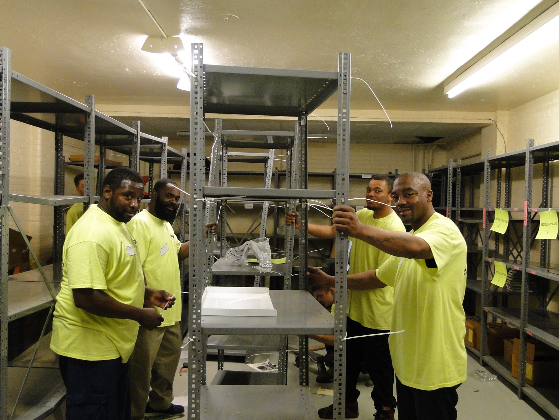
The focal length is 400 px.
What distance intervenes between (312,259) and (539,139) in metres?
3.39

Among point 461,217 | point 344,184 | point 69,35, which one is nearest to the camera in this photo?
point 344,184

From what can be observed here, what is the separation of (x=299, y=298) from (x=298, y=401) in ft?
1.49

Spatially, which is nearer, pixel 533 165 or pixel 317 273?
pixel 317 273

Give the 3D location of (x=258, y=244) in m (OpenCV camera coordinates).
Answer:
(-0.19, 0.30, 3.48)

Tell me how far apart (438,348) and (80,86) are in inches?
170

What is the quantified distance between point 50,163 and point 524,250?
535cm

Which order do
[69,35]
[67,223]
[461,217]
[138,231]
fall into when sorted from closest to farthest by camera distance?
1. [138,231]
2. [69,35]
3. [67,223]
4. [461,217]

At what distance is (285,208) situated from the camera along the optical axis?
9.04 feet

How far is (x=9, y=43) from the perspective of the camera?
3201mm

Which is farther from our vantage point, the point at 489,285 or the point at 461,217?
the point at 461,217

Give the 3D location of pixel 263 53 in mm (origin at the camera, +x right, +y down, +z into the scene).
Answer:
(-138, -1305, 3350)

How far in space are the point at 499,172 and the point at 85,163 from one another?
4366mm

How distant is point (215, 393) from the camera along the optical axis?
5.85 ft

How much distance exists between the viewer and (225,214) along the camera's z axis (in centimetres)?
413

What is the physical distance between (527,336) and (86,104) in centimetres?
406

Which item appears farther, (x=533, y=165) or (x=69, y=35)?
(x=533, y=165)

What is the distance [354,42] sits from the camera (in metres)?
3.05

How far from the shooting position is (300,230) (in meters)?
2.11

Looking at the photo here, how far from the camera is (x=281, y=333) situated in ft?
4.59

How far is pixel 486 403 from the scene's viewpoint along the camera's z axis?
324 cm

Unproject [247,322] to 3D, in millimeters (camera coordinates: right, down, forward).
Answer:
(-115, 406, 1419)

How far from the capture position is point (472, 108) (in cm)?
472
